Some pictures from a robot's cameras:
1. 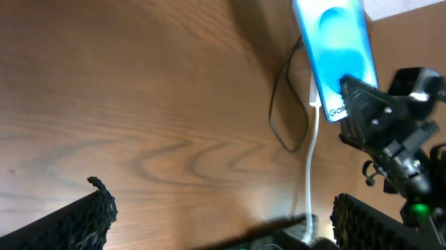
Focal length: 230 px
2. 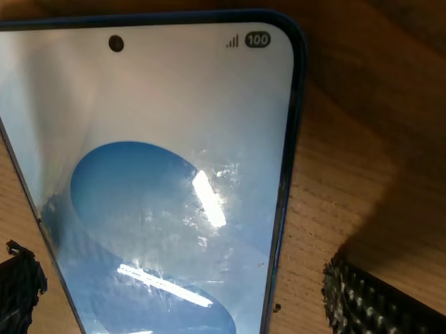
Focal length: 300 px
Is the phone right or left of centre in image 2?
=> left
